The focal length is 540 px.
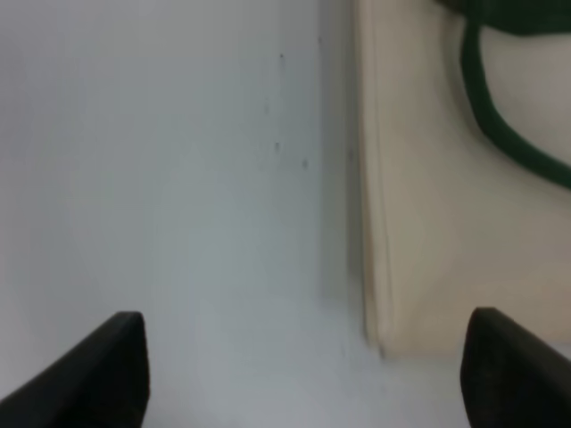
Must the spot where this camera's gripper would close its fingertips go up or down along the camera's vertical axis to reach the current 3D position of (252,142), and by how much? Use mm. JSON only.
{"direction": "up", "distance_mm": 83}

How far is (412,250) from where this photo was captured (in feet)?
1.159

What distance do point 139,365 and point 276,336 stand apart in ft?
0.845

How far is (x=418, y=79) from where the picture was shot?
1.194 feet

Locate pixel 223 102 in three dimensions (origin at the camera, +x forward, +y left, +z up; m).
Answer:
(0.376, 0.047, 0.080)

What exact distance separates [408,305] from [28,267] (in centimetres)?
25.1

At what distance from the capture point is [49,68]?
375 millimetres

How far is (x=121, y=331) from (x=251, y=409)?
28.0cm

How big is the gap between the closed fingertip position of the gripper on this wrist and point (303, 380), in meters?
0.259

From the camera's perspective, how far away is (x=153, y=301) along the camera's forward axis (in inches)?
14.46

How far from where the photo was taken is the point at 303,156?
375 millimetres

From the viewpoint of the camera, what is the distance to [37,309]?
364 millimetres

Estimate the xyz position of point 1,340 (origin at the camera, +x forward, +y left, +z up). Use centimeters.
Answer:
(36.2, 19.1, -8.0)

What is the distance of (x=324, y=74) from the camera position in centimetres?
37.6

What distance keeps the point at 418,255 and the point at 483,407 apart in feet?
0.798

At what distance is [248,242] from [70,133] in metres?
0.142

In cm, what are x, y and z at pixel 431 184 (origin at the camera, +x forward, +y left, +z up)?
(36.0, -9.2, 2.3)

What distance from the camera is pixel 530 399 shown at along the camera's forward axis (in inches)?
3.73

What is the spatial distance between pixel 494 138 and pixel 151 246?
24.0cm

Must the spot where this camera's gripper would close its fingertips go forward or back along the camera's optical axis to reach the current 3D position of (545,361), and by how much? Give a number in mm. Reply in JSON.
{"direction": "back", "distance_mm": 27}

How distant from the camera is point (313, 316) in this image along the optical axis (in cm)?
37.1

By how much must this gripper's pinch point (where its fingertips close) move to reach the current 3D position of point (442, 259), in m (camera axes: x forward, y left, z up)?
(0.230, -0.095, 0.003)
